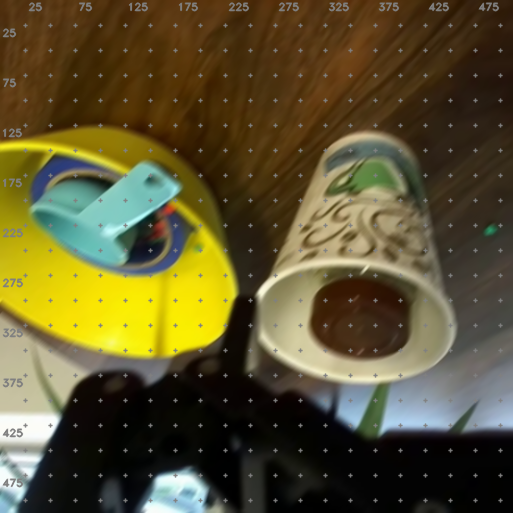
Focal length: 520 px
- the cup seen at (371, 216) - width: 8 cm
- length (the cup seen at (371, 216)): 12 cm
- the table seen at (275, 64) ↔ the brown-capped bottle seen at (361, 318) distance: 14 cm
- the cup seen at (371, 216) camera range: 23 cm
